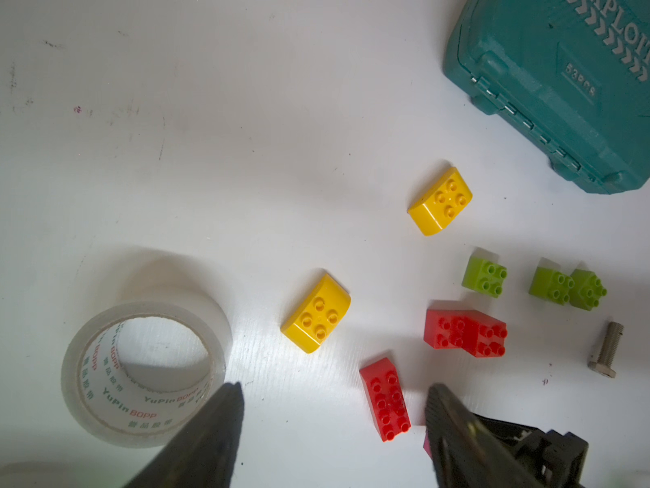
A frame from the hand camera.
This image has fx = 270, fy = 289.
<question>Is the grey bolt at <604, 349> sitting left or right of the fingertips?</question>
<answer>right</answer>
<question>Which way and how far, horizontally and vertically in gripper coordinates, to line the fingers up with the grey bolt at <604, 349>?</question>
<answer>right: 33.9 cm; down: 17.7 cm</answer>
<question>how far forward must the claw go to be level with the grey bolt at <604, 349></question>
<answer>18.7 cm</answer>
